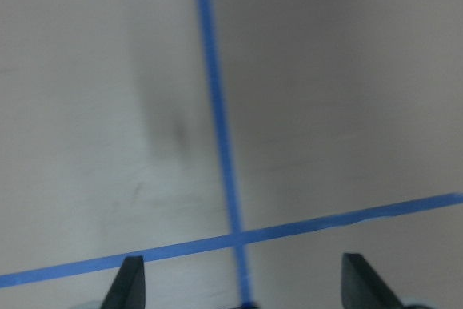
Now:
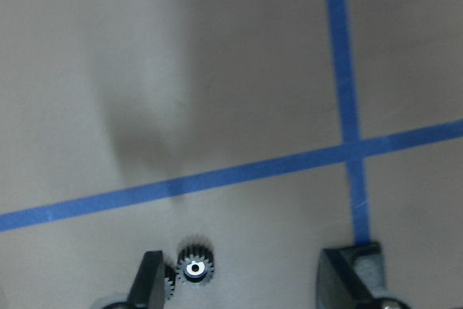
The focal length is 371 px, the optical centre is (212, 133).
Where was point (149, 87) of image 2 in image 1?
[94, 192]
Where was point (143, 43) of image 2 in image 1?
[91, 163]
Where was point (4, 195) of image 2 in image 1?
out of view
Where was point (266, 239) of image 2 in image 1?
[176, 302]
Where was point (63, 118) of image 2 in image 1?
[33, 211]
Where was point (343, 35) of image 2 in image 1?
[227, 161]
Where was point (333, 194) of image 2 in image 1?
[224, 270]
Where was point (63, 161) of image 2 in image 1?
[31, 241]
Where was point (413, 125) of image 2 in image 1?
[278, 222]
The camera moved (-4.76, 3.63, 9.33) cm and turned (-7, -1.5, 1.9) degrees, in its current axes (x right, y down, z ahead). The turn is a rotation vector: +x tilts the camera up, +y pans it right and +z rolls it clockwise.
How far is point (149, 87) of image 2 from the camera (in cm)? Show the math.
In image 1: (94, 192)
Lens distortion: small
Corrected for the turn = (94, 192) rotated by (7, 1.5, -1.9) degrees = (107, 150)
Disparity in y = 150 - 87 = 63 px
Pixels from centre = 150 - 133 = 17 px
Depth = (focal length × move down - pixels from centre × move ahead) / disparity = (371 × 3.63 - 17 × 9.33) / 63 = (1346.73 - 158.61) / 63 = 1188.12 / 63 = 18.9 cm
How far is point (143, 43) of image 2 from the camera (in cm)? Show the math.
In image 1: (91, 163)
Lens distortion: small
Corrected for the turn = (91, 163) rotated by (7, 1.5, -1.9) degrees = (102, 121)
Disparity in y = 121 - 43 = 78 px
Pixels from centre = 121 - 133 = -12 px
Depth = (focal length × move down - pixels from centre × move ahead) / disparity = (371 × 3.63 - (-12) × 9.33) / 78 = (1346.73 - (-111.96)) / 78 = 1458.69 / 78 = 18.7 cm
